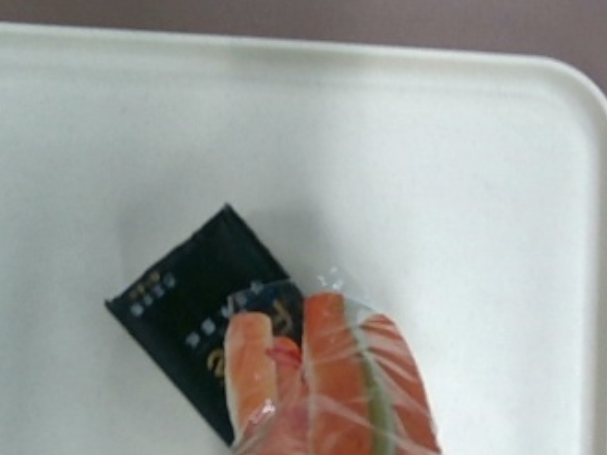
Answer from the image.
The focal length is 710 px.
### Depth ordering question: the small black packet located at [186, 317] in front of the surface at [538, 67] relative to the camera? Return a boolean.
True

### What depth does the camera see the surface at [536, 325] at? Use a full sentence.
In camera coordinates, the surface at [536, 325] has a depth of 266 millimetres.

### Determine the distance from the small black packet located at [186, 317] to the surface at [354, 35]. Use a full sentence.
The straight-line distance between the small black packet located at [186, 317] and the surface at [354, 35] is 129 millimetres.

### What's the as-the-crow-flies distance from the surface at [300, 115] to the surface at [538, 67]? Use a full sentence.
Measured in 3D, the distance from the surface at [300, 115] to the surface at [538, 67] is 95 millimetres.

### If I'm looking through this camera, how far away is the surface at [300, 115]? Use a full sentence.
The picture puts the surface at [300, 115] at a depth of 282 millimetres.

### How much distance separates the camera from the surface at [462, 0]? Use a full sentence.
The z-distance from the camera to the surface at [462, 0] is 287 millimetres.

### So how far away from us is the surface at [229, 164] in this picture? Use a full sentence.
The surface at [229, 164] has a depth from the camera of 280 millimetres.

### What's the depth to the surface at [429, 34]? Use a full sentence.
The estimated depth of the surface at [429, 34] from the camera is 286 millimetres.

